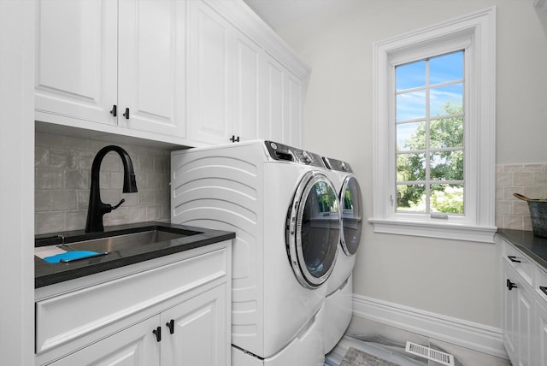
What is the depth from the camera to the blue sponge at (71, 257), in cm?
92.2
